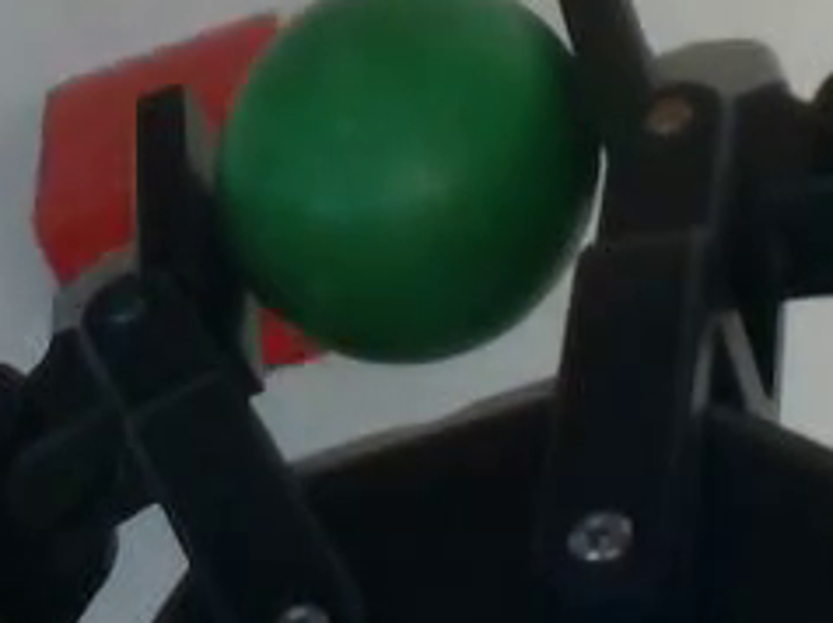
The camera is fourteen inches above the tabletop.
